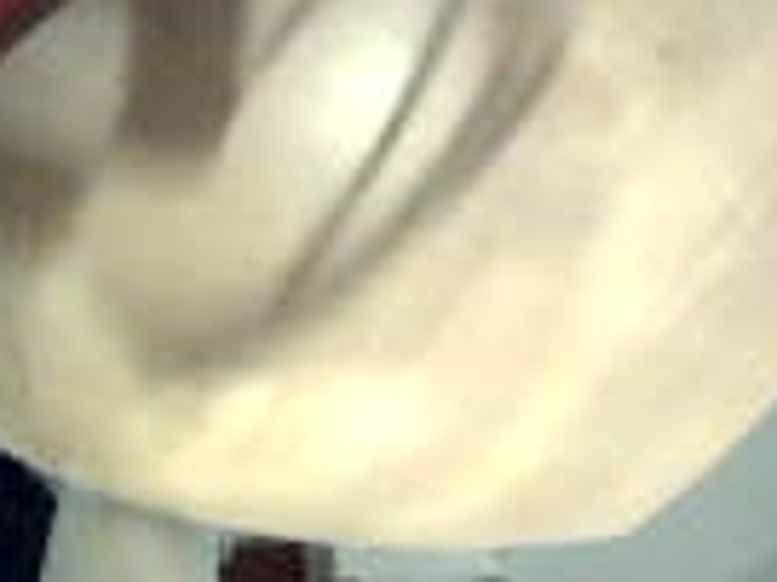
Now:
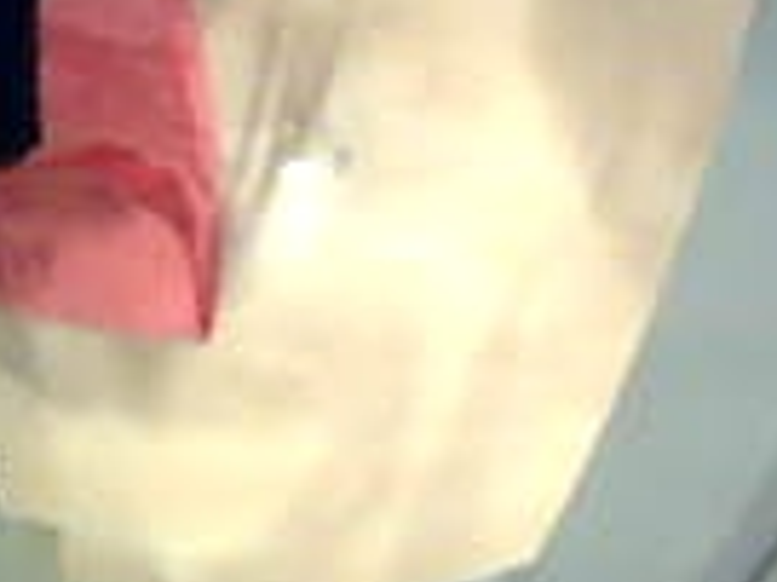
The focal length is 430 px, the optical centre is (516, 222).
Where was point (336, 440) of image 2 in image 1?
[587, 266]
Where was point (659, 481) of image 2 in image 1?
[709, 484]
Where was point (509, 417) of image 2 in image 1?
[757, 326]
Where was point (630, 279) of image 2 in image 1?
out of view
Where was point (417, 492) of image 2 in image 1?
[612, 401]
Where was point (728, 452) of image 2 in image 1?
out of view
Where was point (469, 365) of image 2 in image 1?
out of view
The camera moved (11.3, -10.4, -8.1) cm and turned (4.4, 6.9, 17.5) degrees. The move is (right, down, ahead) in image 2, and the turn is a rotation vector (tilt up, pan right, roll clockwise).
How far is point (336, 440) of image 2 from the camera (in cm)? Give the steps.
Match in image 1: (587, 266)
Lens distortion: too large to triangulate
Depth ≈ 21.7 cm
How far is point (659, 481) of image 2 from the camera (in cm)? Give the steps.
Match in image 1: (709, 484)
Lens distortion: too large to triangulate
Depth ≈ 73.0 cm
